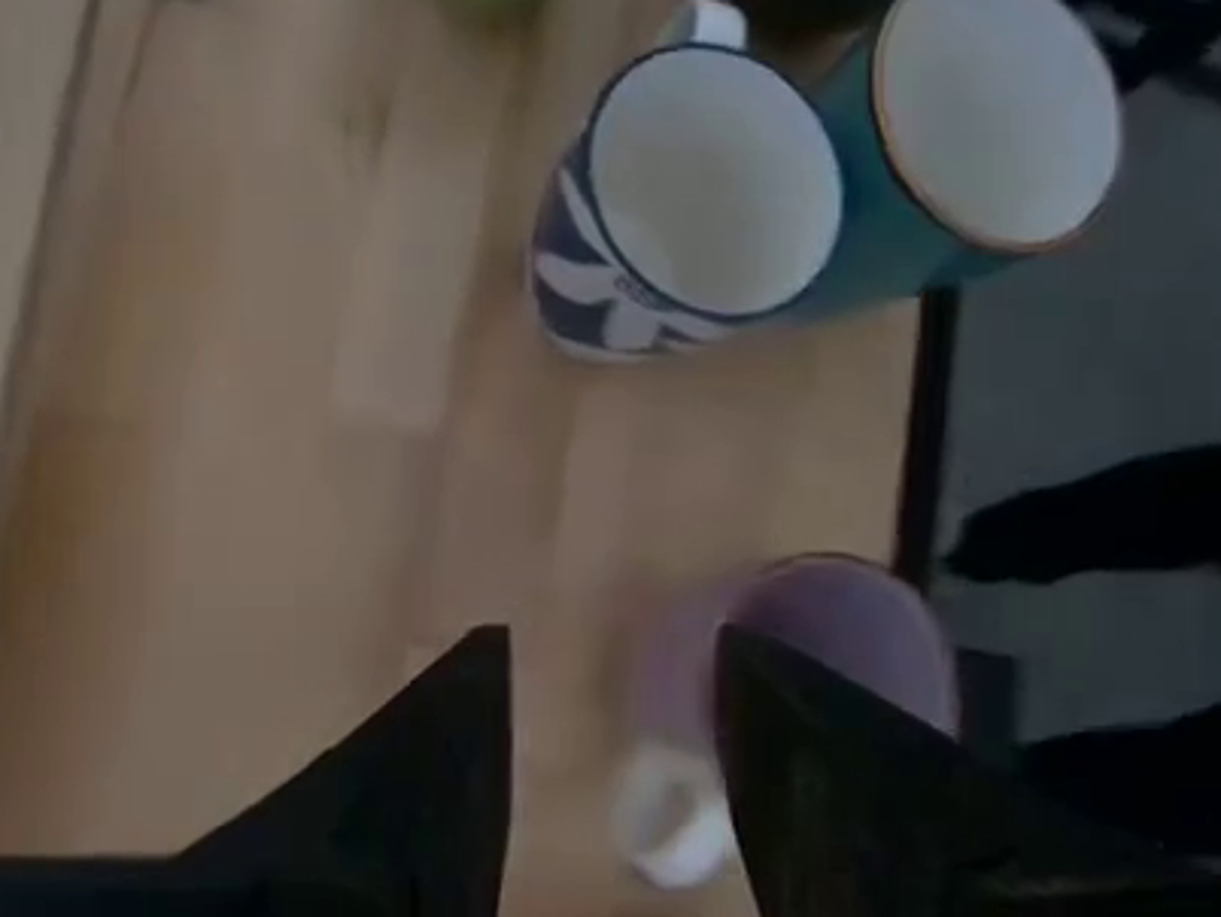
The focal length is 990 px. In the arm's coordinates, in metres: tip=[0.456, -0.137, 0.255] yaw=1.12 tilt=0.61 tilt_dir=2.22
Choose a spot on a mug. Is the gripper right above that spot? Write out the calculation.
Mug: pixel (690, 214)
Spot straight below the gripper: (353, 689)
Gap right in the picture ≈ 0.079 m
Gap up in the picture ≈ 0.135 m
Picture right, in the arm's axes = (cos(yaw), sin(yaw)) = (cos(1.12), sin(1.12)) = (0.436, 0.900)
Picture up, in the arm's axes = (-sin(yaw), cos(yaw)) = (-0.900, 0.436)
Move = gap right * picture right + gap up * picture up = 0.079 * (0.436, 0.900) + 0.135 * (-0.900, 0.436) = (-0.087, 0.130) m
Target = tip + move = (0.456, -0.137) + (-0.087, 0.130) = (0.369, -0.007) m
Distance to move = sqrt((-0.087)^2 + 0.130^2) = 0.156 m
Lined up (within 0.02 m)? 0.156 >= 0.02, so no
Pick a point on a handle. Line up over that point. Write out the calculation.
Handle: pixel (709, 25)
Spot straight below the gripper: (353, 689)
Gap right in the picture ≈ 0.088 m
Gap up in the picture ≈ 0.201 m
Picture right, in the arm's axes = (cos(yaw), sin(yaw)) = (cos(1.12), sin(1.12)) = (0.436, 0.900)
Picture up, in the arm's axes = (-sin(yaw), cos(yaw)) = (-0.900, 0.436)
Move = gap right * picture right + gap up * picture up = 0.088 * (0.436, 0.900) + 0.201 * (-0.900, 0.436) = (-0.143, 0.167) m
Target = tip + move = (0.456, -0.137) + (-0.143, 0.167) = (0.313, 0.030) m
Distance to move = sqrt((-0.143)^2 + 0.167^2) = 0.220 m
Lined up before the move (within 0.02 m)? 0.220 >= 0.02, so no
